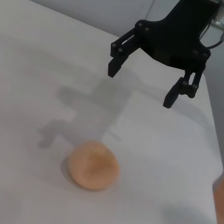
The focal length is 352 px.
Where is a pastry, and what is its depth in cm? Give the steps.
Location: (92, 165)
Edge pixels: (75, 148), (111, 184)
Size in pixels = √((111 − 75)² + (184 − 148)²) = 51 px
True size ≈ 7.0 cm
Distance = focal length × true size / size in pixels = 352 × 7.0 / 51 = 48.3 cm
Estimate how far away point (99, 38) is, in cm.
85.1
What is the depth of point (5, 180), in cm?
40.1
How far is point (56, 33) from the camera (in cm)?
78.5
